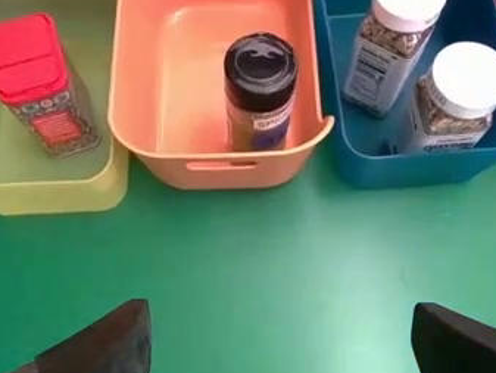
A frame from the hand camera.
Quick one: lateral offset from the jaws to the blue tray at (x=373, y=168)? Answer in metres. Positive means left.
-0.081
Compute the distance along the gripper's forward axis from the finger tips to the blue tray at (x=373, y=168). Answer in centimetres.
22.8
